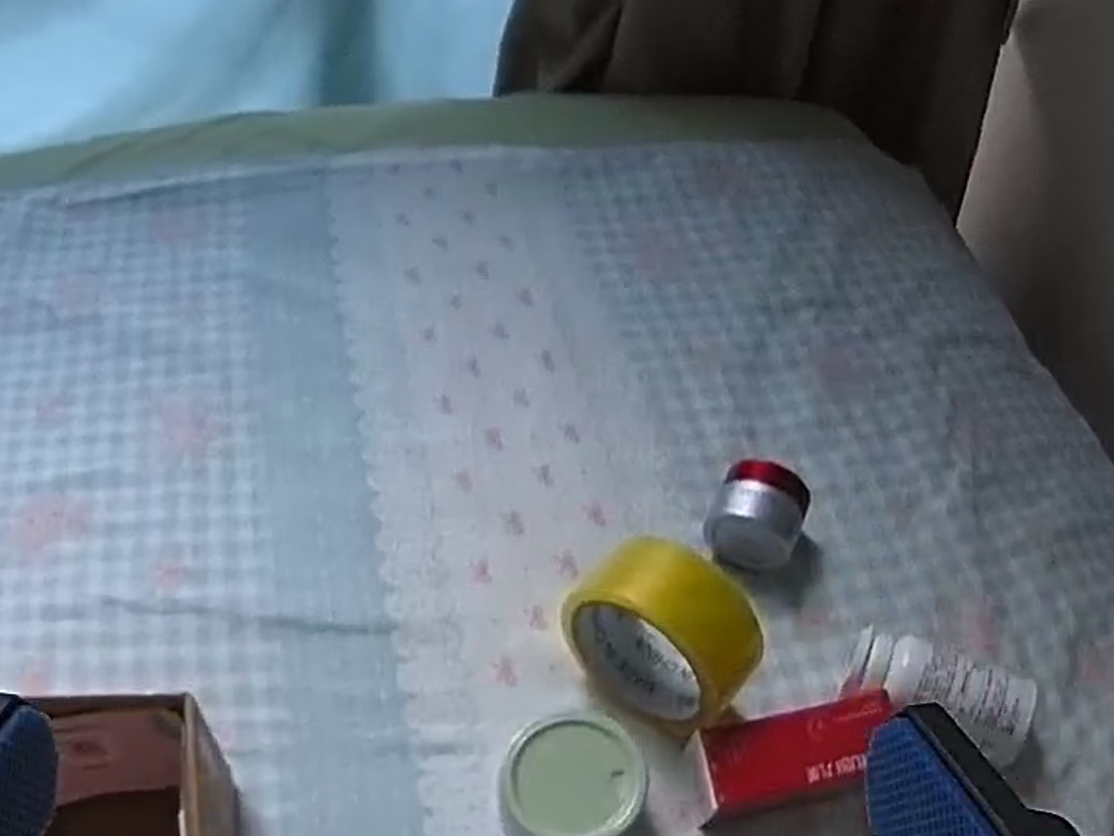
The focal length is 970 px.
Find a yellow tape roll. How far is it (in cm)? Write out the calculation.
Position in the image: (660, 623)
Edges: (588, 575), (738, 688)
Apparent size = √((738 − 588)² + (688 − 575)²) = 188 px
Actual size ≈ 8.7 cm
Depth = focal length × actual size / apparent size = 970 × 8.7 / 188 = 44.9 cm
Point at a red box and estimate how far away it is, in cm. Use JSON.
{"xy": [790, 757], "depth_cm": 42.0}
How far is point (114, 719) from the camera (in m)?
0.38
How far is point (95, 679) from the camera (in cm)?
47.5
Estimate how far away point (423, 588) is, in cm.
51.8
